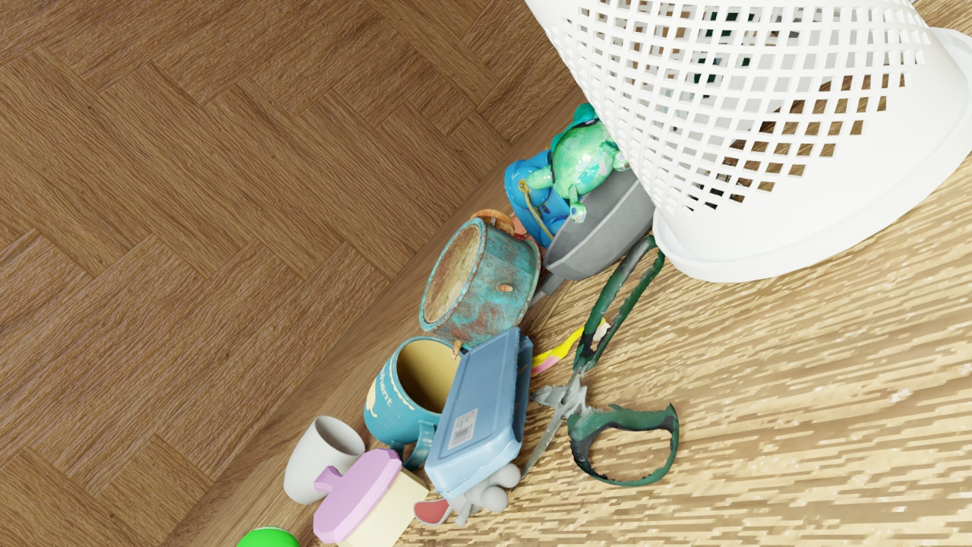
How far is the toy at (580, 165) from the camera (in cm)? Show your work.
Edge pixels: (608, 131), (535, 218)
Physical size ≈ 11.3 cm
Size in the image = sqrt((608 - 535)^2 + (218 - 131)^2) = 114 px
Focal length ≈ 700 px
Depth = focal length * physical size / size in the image = 700 * 11.3 / 114 = 69.4 cm
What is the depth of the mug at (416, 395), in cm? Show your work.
Edge pixels: (446, 342), (404, 467)
Physical size ≈ 12.6 cm
Size in the image = sqrt((446 - 404)^2 + (467 - 342)^2) = 132 px
Depth = focal length * physical size / size in the image = 700 * 12.6 / 132 = 66.8 cm
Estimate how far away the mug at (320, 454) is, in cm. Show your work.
Edge pixels: (349, 425), (287, 495)
Physical size ≈ 11.4 cm
Size in the image = sqrt((349 - 287)^2 + (495 - 425)^2) = 94 px
Depth = focal length * physical size / size in the image = 700 * 11.4 / 94 = 84.9 cm
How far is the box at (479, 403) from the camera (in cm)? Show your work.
Edge pixels: (513, 327), (456, 497)
Physical size ≈ 12.9 cm
Size in the image = sqrt((513 - 456)^2 + (497 - 327)^2) = 179 px
Depth = focal length * physical size / size in the image = 700 * 12.9 / 179 = 50.4 cm
